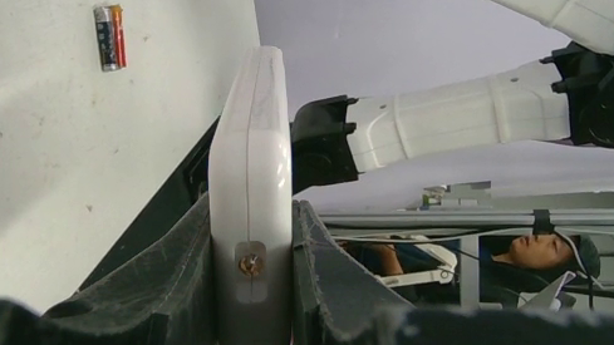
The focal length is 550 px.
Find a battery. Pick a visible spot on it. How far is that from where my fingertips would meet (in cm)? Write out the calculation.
Where the fingertips would meet: pixel (259, 206), depth: about 14.9 cm
Battery: pixel (102, 11), depth: about 36.4 cm
Forward = object depth - fingertip depth = 36.4 - 14.9 = 21.5 cm
Right of the fingertips: about -11.3 cm
Down from the fingertips: about -10.6 cm
Distance = sqrt(forward^2 + right^2 + down^2) = sqrt(21.5^2 + (-11.3)^2 + (-10.6)^2) = 26.5 cm
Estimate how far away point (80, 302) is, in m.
0.076
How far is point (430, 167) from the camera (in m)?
0.876
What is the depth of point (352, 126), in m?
0.507
